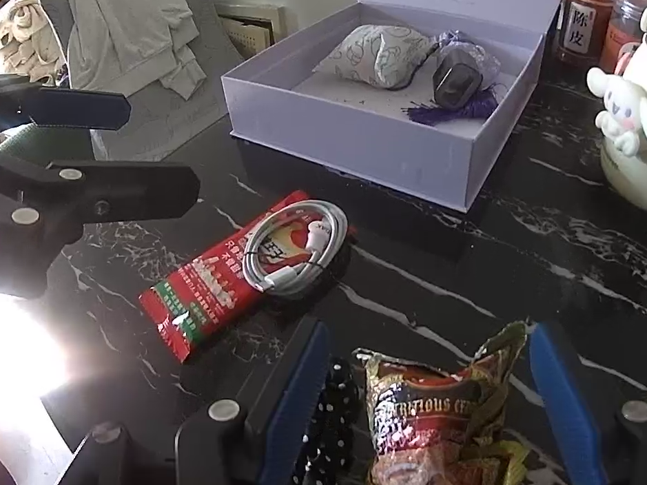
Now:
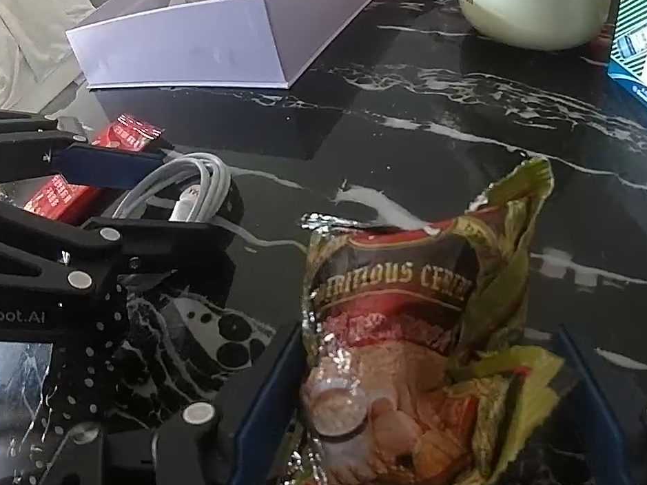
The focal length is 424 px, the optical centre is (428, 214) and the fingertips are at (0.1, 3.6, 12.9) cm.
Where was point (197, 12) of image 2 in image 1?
[394, 127]
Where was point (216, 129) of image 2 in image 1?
[403, 239]
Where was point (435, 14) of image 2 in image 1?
[575, 155]
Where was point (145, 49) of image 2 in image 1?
[319, 131]
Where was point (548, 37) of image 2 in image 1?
out of view
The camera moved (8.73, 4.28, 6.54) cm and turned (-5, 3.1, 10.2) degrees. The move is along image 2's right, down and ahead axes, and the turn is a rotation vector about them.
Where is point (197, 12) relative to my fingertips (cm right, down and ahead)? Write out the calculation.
Match in image 1: (394, 127)
Lens distortion: too large to triangulate
Estimated depth ≈ 19.7 cm
Right of the camera ≈ -13.3 cm
Down from the camera ≈ -11.6 cm
Offset = (right, down, depth) - fingertips = (-13.3, -11.6, 19.7) - (0.1, 3.6, 12.9) = (-13.4, -15.2, 6.8) cm
Between the fingers? no
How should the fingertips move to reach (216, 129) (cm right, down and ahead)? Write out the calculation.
Match in image 1: (403, 239)
Lens distortion: too large to triangulate
Estimated depth ≈ 20.8 cm
Right of the camera ≈ -11.6 cm
Down from the camera ≈ -4.7 cm
Offset = (right, down, depth) - fingertips = (-11.6, -4.7, 20.8) - (0.1, 3.6, 12.9) = (-11.7, -8.3, 7.9) cm
Between the fingers? no
